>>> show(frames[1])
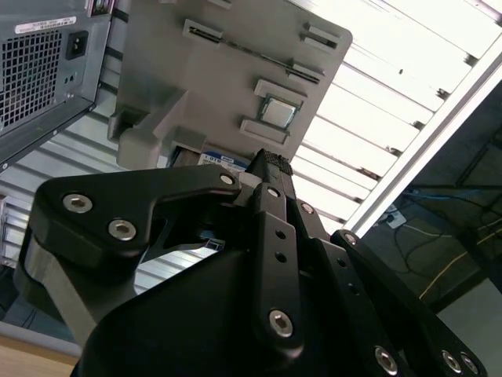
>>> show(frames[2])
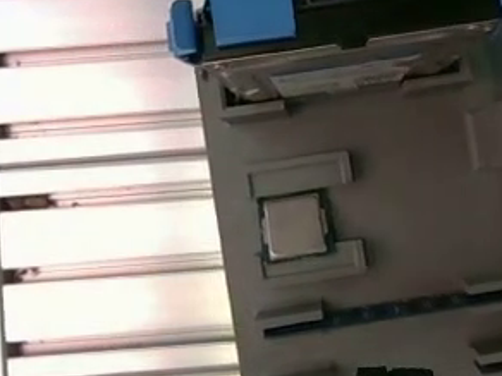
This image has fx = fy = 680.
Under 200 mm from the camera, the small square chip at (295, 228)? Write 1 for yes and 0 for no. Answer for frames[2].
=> 0
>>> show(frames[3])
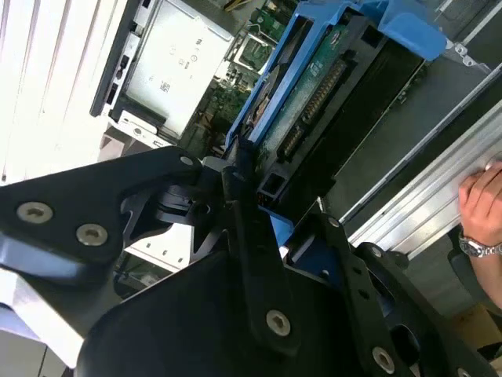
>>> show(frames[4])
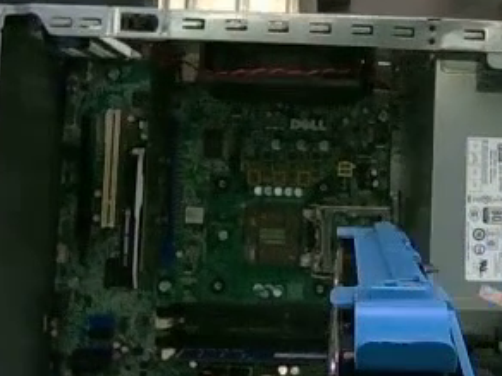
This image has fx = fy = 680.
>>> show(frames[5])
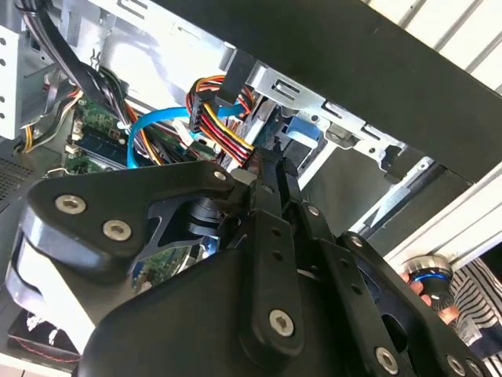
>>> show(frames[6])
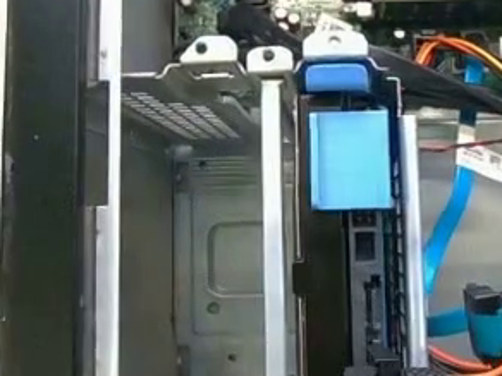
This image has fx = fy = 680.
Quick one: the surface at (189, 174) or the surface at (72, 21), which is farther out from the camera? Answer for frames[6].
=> the surface at (189, 174)
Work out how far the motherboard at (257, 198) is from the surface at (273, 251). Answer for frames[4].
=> roughly 41 mm
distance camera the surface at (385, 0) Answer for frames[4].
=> roughly 511 mm
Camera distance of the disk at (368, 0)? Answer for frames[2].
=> roughly 218 mm
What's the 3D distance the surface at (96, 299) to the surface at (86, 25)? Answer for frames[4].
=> roughly 232 mm
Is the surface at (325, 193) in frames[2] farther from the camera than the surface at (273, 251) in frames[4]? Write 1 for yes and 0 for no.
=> 0
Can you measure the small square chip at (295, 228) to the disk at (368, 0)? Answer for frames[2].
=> roughly 166 mm
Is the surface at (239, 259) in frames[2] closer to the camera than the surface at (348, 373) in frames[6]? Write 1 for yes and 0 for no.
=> 0
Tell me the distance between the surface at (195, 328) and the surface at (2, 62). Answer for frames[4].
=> roughly 233 mm
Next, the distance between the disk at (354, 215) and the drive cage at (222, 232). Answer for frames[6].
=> roughly 162 mm
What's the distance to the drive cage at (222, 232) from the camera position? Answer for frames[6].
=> roughly 340 mm
